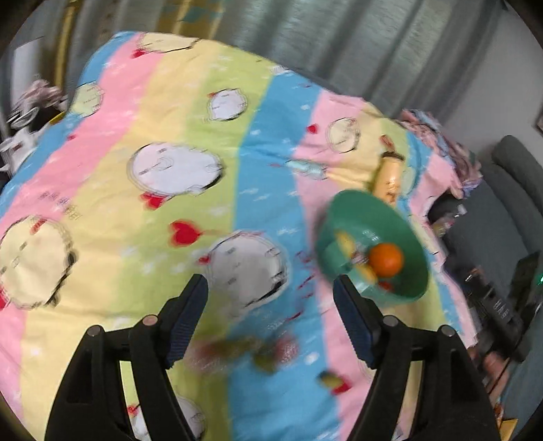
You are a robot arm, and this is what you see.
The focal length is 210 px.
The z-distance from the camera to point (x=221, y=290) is 22.7cm.
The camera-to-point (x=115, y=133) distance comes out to 31.9cm.
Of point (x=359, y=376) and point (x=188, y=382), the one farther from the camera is point (x=359, y=376).
